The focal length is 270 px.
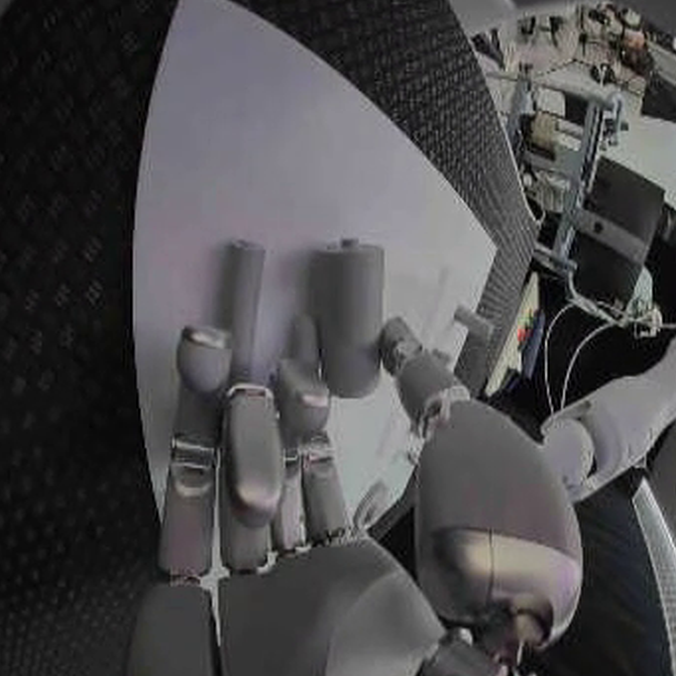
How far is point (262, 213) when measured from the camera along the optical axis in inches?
4.15

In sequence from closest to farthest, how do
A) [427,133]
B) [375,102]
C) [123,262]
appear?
[123,262], [375,102], [427,133]

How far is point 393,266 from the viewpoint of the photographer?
0.18m

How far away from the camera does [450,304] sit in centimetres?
26.4

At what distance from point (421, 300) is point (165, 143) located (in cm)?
19.8

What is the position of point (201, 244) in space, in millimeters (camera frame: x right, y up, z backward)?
(-51, 29, -92)

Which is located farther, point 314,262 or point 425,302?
point 425,302

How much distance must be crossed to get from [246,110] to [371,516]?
34.3 centimetres

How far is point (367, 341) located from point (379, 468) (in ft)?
0.69

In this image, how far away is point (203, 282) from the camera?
0.320 ft

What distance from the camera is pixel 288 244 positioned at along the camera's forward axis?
11.9 cm

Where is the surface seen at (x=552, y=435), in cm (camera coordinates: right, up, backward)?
(30.2, -10.0, -28.7)

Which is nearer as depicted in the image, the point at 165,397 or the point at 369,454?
the point at 165,397

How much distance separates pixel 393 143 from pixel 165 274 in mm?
130

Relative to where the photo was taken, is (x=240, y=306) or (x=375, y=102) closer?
(x=240, y=306)

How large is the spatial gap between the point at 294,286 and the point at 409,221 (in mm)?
93

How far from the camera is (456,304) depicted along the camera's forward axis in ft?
0.92

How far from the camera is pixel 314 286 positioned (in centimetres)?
13.9

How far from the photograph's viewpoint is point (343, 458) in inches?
8.96

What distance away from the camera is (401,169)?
0.15 meters

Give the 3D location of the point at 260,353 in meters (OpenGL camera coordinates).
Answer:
(-0.038, -0.006, -0.128)

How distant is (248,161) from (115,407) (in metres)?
0.10

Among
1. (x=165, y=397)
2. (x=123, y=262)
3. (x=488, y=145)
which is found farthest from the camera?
(x=488, y=145)
